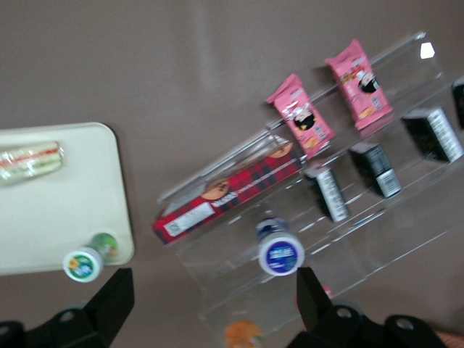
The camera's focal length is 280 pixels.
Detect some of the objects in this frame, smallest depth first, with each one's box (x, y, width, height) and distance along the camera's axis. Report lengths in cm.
- small black box: [401, 107, 62, 55]; 35.7 cm
- small black box: [349, 141, 53, 57]; 36.1 cm
- small black box: [304, 165, 45, 58]; 36.6 cm
- red plaid cookie box: [152, 142, 150, 102]; 40.1 cm
- pink snack packet: [326, 39, 66, 91]; 41.4 cm
- pink snack packet: [266, 74, 68, 86]; 42.3 cm
- white tray: [0, 123, 133, 152]; 52.1 cm
- clear acrylic display rack: [159, 32, 305, 307]; 52.7 cm

